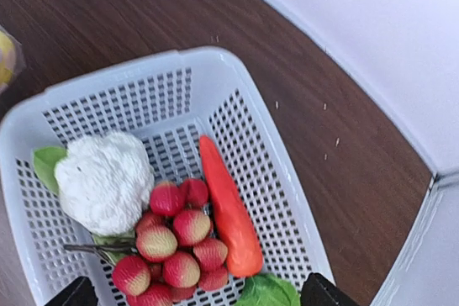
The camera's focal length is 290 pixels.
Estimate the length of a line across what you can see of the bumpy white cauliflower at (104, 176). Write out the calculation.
Real size ≈ 10.4 cm
Endpoints: (97, 135), (114, 235)
Size in the image = √((114 - 97)² + (235 - 135)²) = 101 px
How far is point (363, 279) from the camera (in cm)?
34.5
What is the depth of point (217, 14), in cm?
43.7
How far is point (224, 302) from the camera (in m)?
0.310
